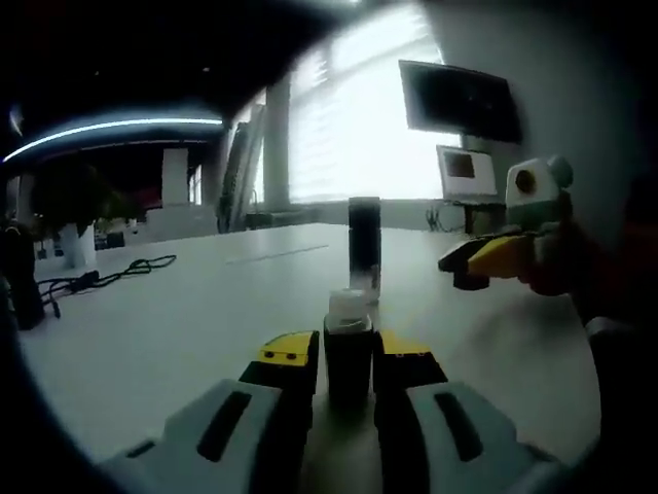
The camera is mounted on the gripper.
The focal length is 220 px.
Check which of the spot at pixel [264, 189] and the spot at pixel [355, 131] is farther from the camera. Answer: I think the spot at pixel [264, 189].
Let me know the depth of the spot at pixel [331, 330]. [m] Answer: 0.10 m from the camera.
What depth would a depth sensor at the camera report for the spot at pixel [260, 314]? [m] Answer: I'd say 0.24 m.
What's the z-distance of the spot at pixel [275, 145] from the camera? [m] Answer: I'd say 2.38 m.
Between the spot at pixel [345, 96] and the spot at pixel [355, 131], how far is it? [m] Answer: That's roughly 0.36 m.
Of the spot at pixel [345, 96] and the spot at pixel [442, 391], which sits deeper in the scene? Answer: The more distant is the spot at pixel [345, 96].
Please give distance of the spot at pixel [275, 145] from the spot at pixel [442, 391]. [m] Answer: Close to 2.70 m.
